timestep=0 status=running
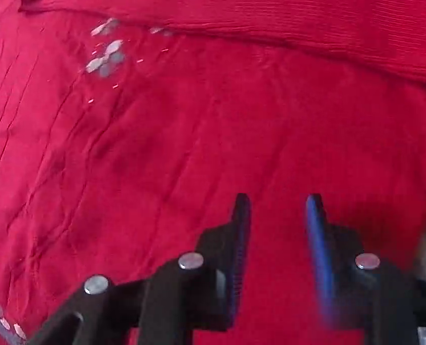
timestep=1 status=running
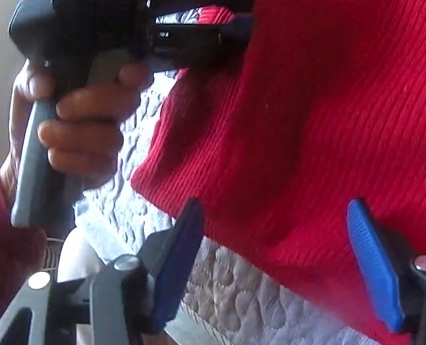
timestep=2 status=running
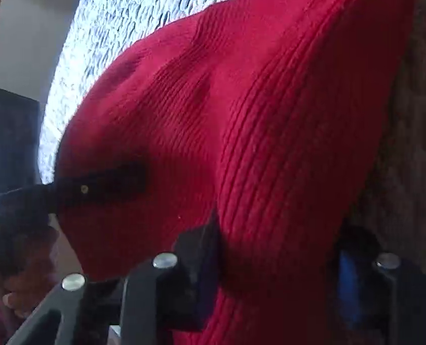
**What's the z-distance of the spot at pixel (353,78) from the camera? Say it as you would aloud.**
Nine centimetres.

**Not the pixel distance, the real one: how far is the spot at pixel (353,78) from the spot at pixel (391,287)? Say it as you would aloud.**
Seven centimetres.

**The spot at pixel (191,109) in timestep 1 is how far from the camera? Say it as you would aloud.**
Twenty-three centimetres.

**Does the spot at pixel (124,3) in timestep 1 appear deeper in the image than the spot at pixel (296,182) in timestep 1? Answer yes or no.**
No.

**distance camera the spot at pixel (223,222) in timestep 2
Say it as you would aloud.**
Ten centimetres.

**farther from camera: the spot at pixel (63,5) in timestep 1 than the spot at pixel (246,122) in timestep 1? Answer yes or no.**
No.

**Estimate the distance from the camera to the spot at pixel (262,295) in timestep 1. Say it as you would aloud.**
Twenty centimetres.

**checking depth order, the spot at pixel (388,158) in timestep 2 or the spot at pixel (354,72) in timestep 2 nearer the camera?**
The spot at pixel (354,72) in timestep 2.

